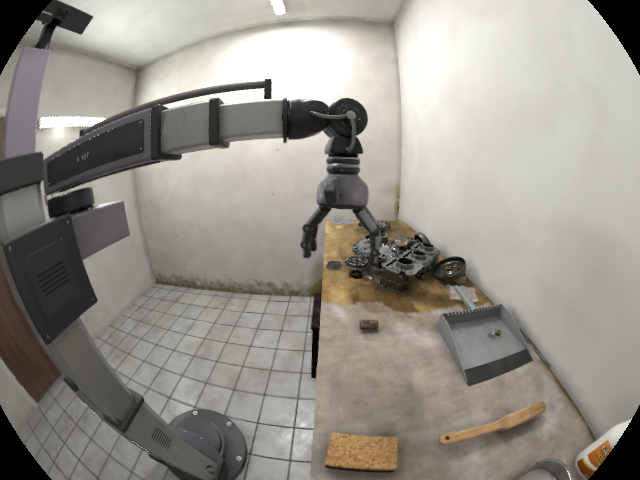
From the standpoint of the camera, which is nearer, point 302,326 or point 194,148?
point 194,148

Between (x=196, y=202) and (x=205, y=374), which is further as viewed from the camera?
(x=196, y=202)

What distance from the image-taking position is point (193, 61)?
1299 mm

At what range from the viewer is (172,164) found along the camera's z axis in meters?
1.65

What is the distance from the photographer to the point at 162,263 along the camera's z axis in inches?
79.42

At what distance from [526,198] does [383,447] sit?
71.1 centimetres

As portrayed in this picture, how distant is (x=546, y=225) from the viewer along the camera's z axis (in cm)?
35.3

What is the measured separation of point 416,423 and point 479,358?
244mm

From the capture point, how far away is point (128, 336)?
1.24 m

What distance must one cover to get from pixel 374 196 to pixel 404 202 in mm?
254

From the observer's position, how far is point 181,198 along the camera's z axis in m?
1.76

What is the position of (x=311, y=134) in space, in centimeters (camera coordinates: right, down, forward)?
(-1.4, -17.2, 32.4)

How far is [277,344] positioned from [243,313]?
50.6cm

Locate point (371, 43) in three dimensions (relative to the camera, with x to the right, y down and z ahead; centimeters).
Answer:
(43.0, -164.1, 124.8)

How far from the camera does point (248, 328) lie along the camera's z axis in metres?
1.59

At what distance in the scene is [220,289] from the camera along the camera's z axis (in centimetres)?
207.6

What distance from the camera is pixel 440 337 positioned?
1.556 ft

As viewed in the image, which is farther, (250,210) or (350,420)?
(250,210)

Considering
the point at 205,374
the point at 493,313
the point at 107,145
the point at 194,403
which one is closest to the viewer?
the point at 107,145

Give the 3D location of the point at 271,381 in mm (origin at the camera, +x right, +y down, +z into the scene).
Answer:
(-302, 880, 1129)

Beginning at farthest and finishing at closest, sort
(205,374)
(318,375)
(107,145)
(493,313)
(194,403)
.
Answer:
(205,374) > (194,403) > (493,313) > (318,375) > (107,145)

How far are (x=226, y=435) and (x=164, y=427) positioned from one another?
59.7cm

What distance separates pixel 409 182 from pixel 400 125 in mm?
503
